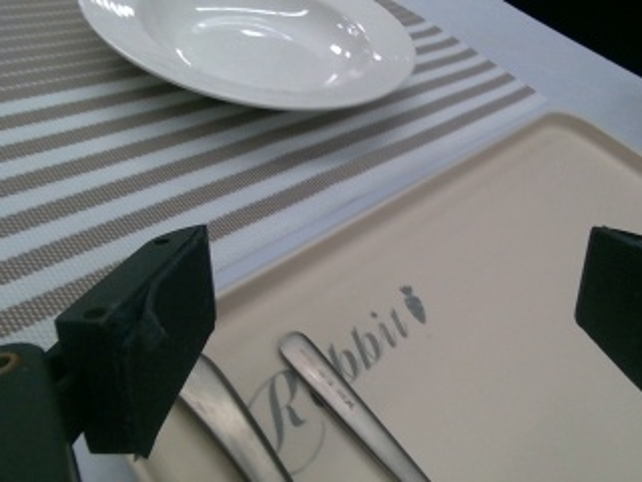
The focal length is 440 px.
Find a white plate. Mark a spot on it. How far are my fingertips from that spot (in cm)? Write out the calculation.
Where the fingertips would meet: pixel (389, 248), depth ≈ 11.2 cm
White plate: pixel (275, 55), depth ≈ 31.5 cm
Forward = object depth − fingertip depth = 31.5 − 11.2 = 20.3 cm
Right of the fingertips ≈ -6.5 cm
Down from the fingertips ≈ -13.7 cm
Straight-line distance = √(forward² + right² + down²) = √(20.3² + (-6.5)² + (-13.7)²) = 25.3 cm
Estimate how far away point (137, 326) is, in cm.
6.6
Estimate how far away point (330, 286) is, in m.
0.197
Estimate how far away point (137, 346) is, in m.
0.066
